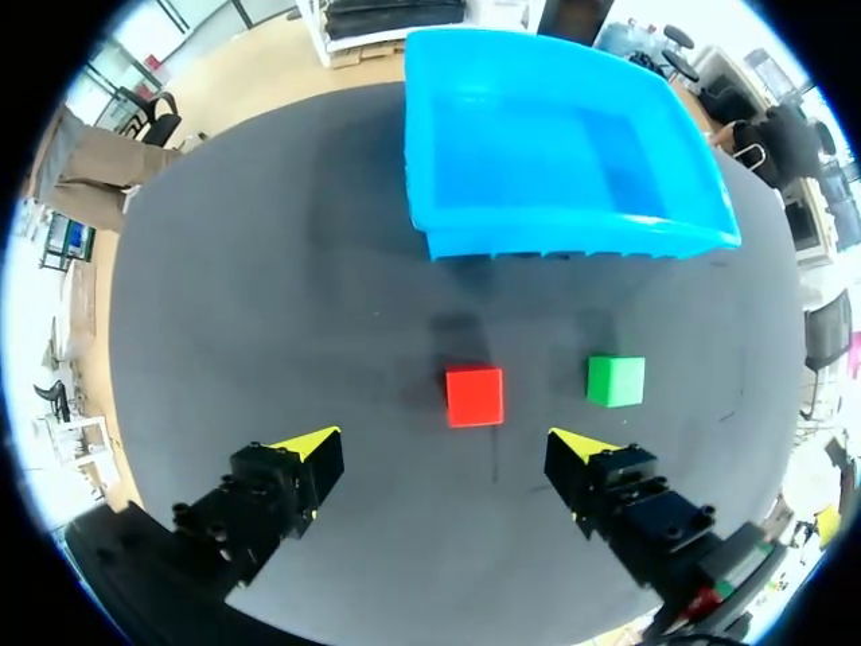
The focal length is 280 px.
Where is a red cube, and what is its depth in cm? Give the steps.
Location: (474, 386)
Opposite edges: (447, 397), (502, 397)
Size in the image = 502 − 447 = 55 px
Physical size ≈ 2.9 cm
Distance = focal length × physical size / size in the image = 280 × 2.9 / 55 = 14.8 cm
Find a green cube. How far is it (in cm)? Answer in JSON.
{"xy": [616, 377], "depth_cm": 14.3}
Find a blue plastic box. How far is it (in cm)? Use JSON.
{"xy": [548, 147], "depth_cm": 17.5}
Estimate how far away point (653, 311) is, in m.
0.174
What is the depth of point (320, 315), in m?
0.173
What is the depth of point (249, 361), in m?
0.170
